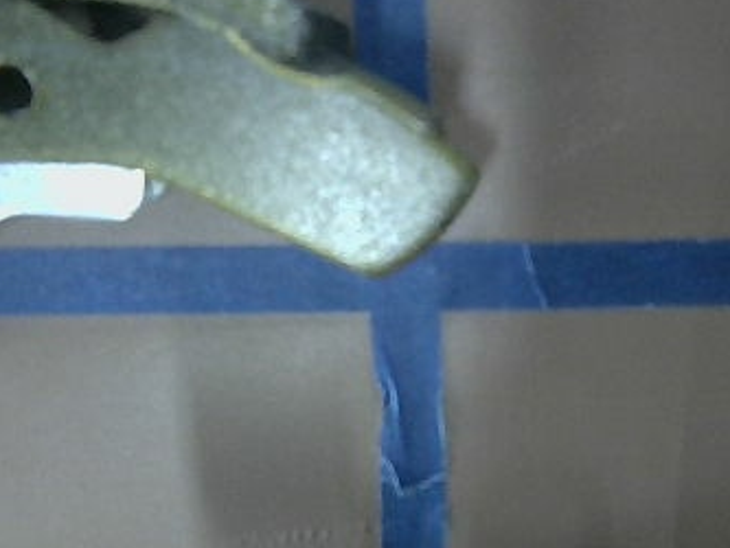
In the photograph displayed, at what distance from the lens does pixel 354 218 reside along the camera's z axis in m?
0.127

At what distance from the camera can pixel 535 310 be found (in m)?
0.146

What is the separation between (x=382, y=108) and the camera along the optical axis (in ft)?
0.384

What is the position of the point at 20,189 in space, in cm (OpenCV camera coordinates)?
(-4.4, -1.1, 13.5)

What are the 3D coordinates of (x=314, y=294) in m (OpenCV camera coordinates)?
(-0.007, 0.003, 0.149)

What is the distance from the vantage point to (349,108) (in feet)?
0.395

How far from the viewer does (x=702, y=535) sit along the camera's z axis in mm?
149

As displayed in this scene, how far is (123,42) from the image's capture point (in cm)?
12.2

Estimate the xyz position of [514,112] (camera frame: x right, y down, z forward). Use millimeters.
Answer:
(21, -22, 141)

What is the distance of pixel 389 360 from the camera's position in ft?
0.491

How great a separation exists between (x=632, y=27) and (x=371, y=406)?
65 mm

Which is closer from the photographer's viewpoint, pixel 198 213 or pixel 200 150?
pixel 200 150

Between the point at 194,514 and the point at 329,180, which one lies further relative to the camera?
the point at 194,514

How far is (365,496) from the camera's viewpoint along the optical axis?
15.4cm

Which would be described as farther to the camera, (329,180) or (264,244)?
(264,244)

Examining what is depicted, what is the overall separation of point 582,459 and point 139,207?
2.87 inches

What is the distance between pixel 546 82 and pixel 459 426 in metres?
0.051

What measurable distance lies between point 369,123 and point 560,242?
0.038 m

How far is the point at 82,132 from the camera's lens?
129 millimetres

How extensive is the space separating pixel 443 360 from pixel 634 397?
0.029 m
